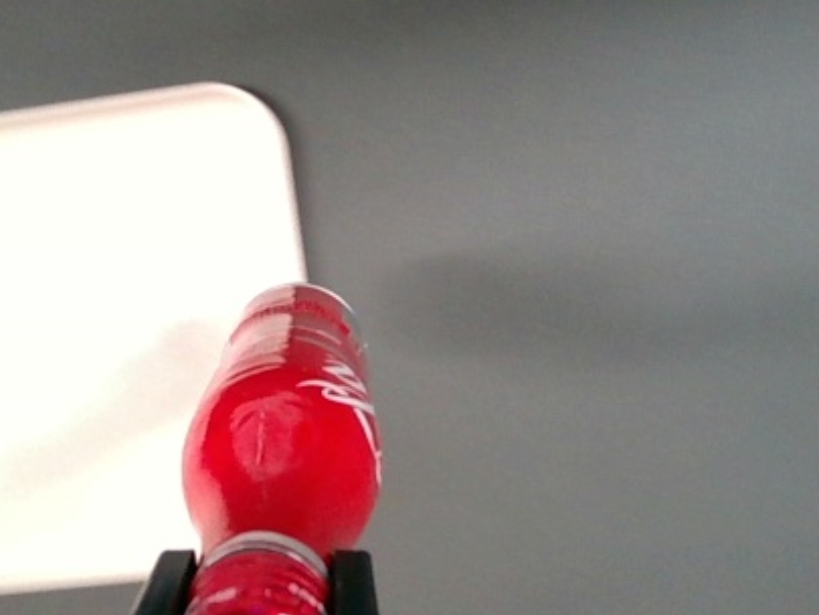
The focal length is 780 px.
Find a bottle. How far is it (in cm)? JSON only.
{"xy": [282, 460], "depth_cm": 16.3}
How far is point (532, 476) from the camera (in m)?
0.439
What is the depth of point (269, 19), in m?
0.383
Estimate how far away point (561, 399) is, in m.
0.427
